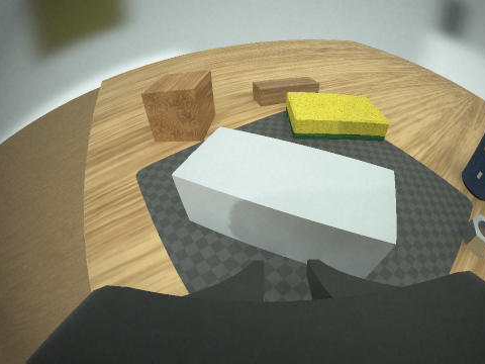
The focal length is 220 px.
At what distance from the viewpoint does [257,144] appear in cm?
14.7

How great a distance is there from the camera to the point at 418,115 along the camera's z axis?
0.278m

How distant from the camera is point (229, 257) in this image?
0.140 metres

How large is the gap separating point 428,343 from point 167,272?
0.143m

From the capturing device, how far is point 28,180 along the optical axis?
157.1 cm

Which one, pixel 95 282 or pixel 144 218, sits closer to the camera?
pixel 95 282

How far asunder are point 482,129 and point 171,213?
1.905 ft

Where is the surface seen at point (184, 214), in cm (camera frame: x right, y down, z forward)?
(-4.5, 2.5, 16.7)

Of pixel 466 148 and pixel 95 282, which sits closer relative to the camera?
pixel 95 282

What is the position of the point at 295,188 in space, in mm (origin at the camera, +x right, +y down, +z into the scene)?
(28, 4, 116)

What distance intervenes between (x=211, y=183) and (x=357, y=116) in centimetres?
18.1

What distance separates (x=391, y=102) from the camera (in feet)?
1.005

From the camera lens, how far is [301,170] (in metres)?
0.126

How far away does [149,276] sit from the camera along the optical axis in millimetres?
132

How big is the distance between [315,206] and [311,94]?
198 millimetres

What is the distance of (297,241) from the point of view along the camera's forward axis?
11.8 cm
